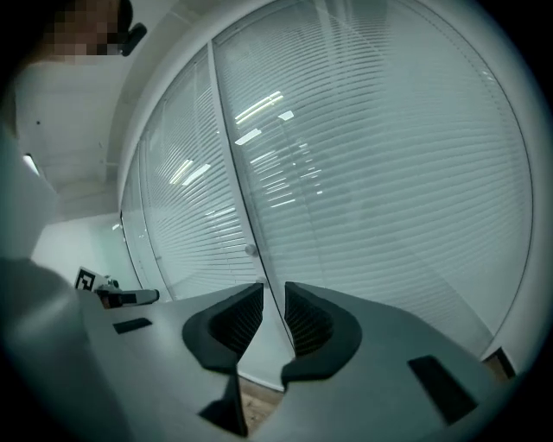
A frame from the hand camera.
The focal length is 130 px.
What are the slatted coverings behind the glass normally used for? Blocking light and giving privacy
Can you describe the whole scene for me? A fisheye view looks past a pair of black gripper jaws toward large glass panels with horizontal slats behind them, and ceiling lights reflect in the glass. On the left, a person whose face is pixelated is partly in view, and a black-and-white square marker sits near a dark device lower down.
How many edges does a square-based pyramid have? A square-based pyramid has eight edges.
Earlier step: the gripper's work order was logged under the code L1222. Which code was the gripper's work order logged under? The work order was logged under the code L1222.
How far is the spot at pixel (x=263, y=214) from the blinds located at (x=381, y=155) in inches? 13.3
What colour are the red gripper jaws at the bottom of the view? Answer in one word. Black
